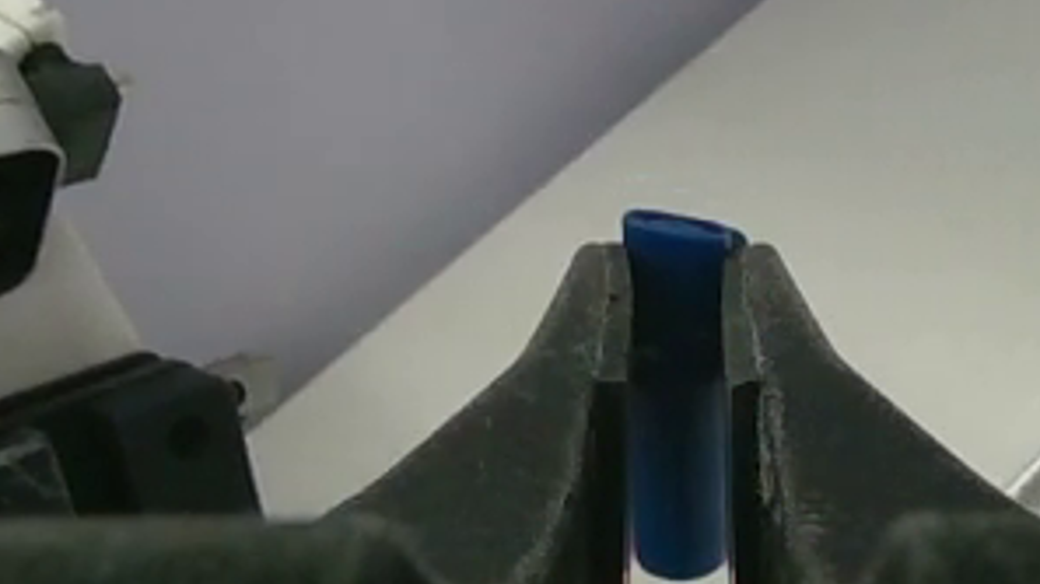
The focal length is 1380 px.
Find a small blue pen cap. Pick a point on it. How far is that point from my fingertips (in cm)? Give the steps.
Where the fingertips would meet: pixel (681, 273), depth ≈ 15.0 cm
Small blue pen cap: pixel (674, 438), depth ≈ 13.6 cm
Ahead = object depth - fingertip depth = 13.6 - 15.0 = -1.4 cm
Right of the fingertips ≈ -0.1 cm
Down from the fingertips ≈ 1.5 cm
Total distance = √(ahead² + right² + down²) = √((-1.4)² + (-0.1)² + 1.5²) = 2.1 cm
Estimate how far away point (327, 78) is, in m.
0.789
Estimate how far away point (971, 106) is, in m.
0.674
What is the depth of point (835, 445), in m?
0.089
